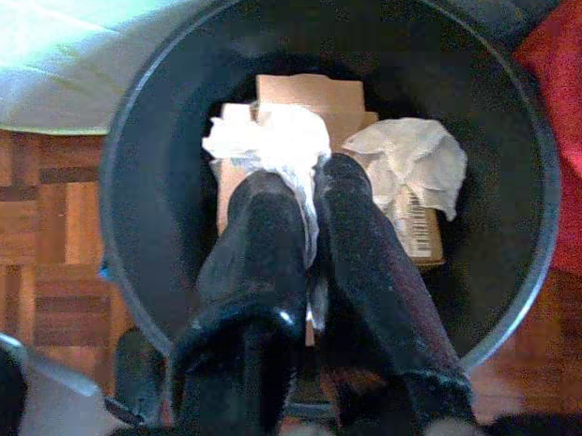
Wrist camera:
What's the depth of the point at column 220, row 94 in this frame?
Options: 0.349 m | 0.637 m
0.349 m
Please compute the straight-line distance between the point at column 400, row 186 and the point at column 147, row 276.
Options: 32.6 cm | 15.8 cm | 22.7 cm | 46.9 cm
22.7 cm
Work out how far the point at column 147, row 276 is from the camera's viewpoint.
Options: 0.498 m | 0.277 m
0.277 m
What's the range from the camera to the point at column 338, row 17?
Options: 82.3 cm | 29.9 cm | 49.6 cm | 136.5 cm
29.9 cm
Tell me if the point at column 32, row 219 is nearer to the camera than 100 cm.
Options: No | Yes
Yes
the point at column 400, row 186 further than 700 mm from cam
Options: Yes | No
No
